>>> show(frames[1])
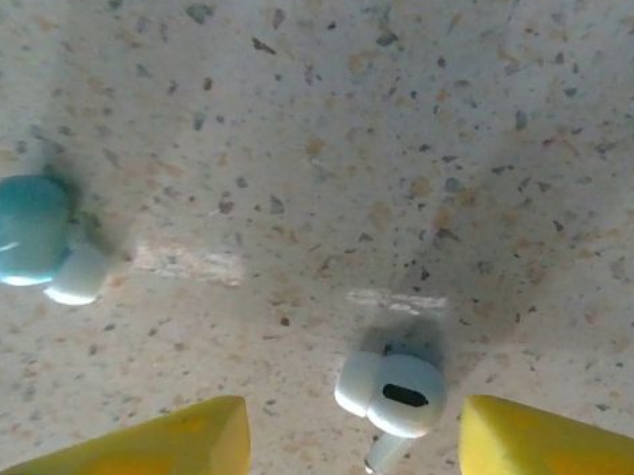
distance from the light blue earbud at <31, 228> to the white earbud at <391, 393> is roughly seven centimetres
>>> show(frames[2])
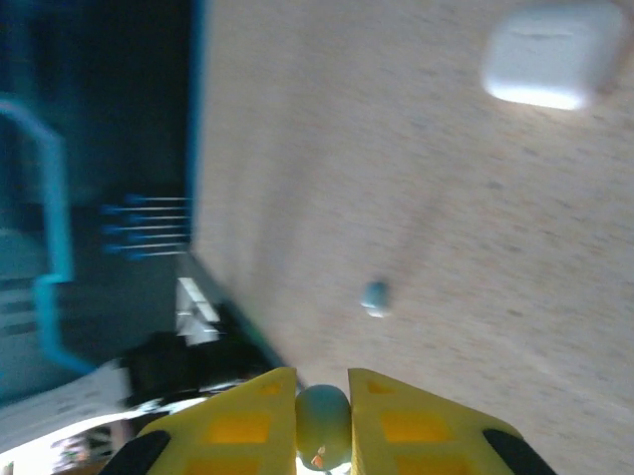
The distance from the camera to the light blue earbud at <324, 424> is eight centimetres.
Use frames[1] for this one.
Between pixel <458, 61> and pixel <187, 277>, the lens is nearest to pixel <458, 61>.
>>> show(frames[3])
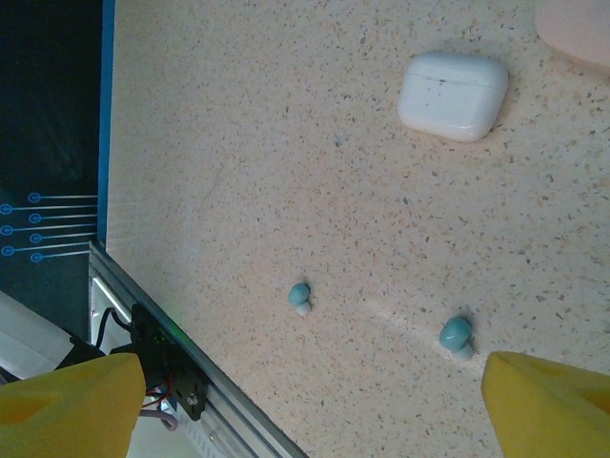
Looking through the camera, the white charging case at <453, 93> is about twenty centimetres away.
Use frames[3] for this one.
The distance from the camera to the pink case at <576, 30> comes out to sixteen centimetres.
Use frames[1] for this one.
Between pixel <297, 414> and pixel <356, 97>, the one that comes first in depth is pixel <356, 97>.
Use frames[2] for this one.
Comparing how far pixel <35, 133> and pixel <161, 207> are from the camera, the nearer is pixel <35, 133>.
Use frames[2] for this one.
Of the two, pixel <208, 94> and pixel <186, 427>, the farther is pixel <208, 94>.
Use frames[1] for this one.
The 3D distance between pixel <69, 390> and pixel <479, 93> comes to eleven centimetres.
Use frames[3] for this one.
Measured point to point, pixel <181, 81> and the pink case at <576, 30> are thirty-nine centimetres apart.
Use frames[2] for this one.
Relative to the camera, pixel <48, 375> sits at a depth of seventy-one centimetres.
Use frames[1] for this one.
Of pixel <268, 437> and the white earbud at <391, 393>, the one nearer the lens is the white earbud at <391, 393>.
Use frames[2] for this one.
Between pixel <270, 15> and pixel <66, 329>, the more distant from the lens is pixel <66, 329>.
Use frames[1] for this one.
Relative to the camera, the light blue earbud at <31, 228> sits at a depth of ten centimetres.
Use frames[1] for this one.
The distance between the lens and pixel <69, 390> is thirteen centimetres.
